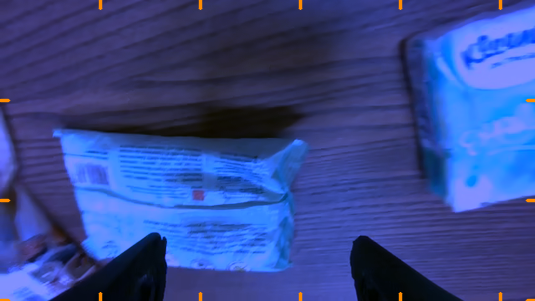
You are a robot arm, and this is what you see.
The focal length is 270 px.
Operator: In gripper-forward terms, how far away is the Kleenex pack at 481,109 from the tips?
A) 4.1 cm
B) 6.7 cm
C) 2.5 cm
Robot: C
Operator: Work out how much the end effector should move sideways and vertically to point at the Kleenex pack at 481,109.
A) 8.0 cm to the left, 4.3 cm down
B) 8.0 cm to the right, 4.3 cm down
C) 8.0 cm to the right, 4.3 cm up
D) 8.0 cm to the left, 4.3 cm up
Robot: C
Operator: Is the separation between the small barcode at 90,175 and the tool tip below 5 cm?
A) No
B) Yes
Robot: A
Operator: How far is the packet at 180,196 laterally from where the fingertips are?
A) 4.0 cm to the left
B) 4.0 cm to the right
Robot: A
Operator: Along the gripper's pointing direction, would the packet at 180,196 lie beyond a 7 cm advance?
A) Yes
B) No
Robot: B
